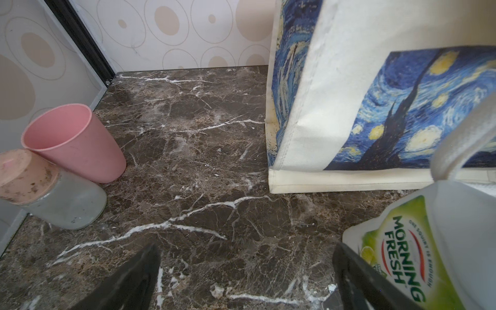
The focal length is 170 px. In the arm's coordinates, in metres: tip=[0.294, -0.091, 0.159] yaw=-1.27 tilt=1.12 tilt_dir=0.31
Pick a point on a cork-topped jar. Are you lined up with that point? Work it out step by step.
Cork-topped jar: pixel (54, 194)
Going straight down, the gripper lands at: (247, 277)
Offset right in the image ~ -0.227 m
Offset up in the image ~ 0.072 m
Image right, in the arm's axes = (cos(yaw), sin(yaw)) = (cos(-1.27), sin(-1.27)) = (0.296, -0.955)
Image up, in the arm's axes = (-sin(yaw), cos(yaw)) = (0.955, 0.296)
Move = offset right * image right + offset up * image up = -0.227 * (0.296, -0.955) + 0.072 * (0.955, 0.296) = (0.002, 0.238) m
Target = tip + move = (0.294, -0.091) + (0.002, 0.238) = (0.296, 0.147) m
Distance to move = sqrt(0.002**2 + 0.238**2) = 0.238 m
Lined up (within 0.02 m)? 0.238 >= 0.02, so no
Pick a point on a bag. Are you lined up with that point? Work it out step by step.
Bag: pixel (383, 70)
Going straight down, the gripper lands at: (247, 277)
Offset right in the image ~ 0.102 m
Offset up in the image ~ 0.105 m
Image right, in the arm's axes = (cos(yaw), sin(yaw)) = (cos(-1.27), sin(-1.27)) = (0.296, -0.955)
Image up, in the arm's axes = (-sin(yaw), cos(yaw)) = (0.955, 0.296)
Move = offset right * image right + offset up * image up = 0.102 * (0.296, -0.955) + 0.105 * (0.955, 0.296) = (0.130, -0.066) m
Target = tip + move = (0.294, -0.091) + (0.130, -0.066) = (0.424, -0.157) m
Distance to move = sqrt(0.130**2 + (-0.066)**2) = 0.146 m
Lined up (within 0.02 m)? 0.146 >= 0.02, so no
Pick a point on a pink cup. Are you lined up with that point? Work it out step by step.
Pink cup: pixel (90, 145)
Going straight down, the gripper lands at: (247, 277)
Offset right in the image ~ -0.206 m
Offset up in the image ~ 0.131 m
Image right, in the arm's axes = (cos(yaw), sin(yaw)) = (cos(-1.27), sin(-1.27)) = (0.296, -0.955)
Image up, in the arm's axes = (-sin(yaw), cos(yaw)) = (0.955, 0.296)
Move = offset right * image right + offset up * image up = -0.206 * (0.296, -0.955) + 0.131 * (0.955, 0.296) = (0.064, 0.236) m
Target = tip + move = (0.294, -0.091) + (0.064, 0.236) = (0.358, 0.145) m
Distance to move = sqrt(0.064**2 + 0.236**2) = 0.245 m
Lined up (within 0.02 m)? 0.245 >= 0.02, so no
